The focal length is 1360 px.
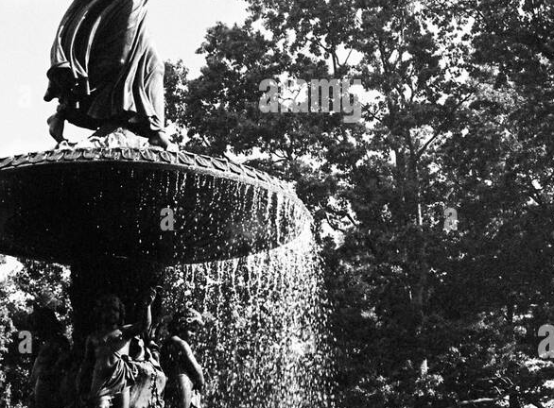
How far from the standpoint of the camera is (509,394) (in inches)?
1087

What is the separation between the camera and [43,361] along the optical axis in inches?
483

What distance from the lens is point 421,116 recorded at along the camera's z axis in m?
28.4

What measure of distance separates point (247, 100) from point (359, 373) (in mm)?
6552

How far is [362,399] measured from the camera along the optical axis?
2593cm

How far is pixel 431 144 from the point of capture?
1167 inches

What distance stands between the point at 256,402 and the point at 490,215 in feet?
19.4

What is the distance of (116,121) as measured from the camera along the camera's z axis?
12494mm

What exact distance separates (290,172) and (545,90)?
17.5 feet

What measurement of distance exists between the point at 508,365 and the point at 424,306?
2.13m

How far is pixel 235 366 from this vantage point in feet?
80.8

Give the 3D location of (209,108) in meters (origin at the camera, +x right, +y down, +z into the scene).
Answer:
(-1.47, -2.09, 29.70)

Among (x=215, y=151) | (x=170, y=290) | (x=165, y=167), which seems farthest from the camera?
(x=215, y=151)

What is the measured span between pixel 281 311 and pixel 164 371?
35.8 feet

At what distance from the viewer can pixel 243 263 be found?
50.2ft

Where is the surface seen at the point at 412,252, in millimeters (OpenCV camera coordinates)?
(2704, 969, 27188)

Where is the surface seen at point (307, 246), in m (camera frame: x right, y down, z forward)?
(0.34, 0.46, 14.88)

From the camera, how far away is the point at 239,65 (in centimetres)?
2978

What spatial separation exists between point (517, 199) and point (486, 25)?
12.3ft

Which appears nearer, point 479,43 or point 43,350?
point 43,350

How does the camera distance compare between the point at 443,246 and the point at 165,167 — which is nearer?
the point at 165,167

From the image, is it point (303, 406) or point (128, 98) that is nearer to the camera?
point (128, 98)

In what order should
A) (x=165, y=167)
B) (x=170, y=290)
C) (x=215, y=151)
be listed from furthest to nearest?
(x=215, y=151), (x=170, y=290), (x=165, y=167)
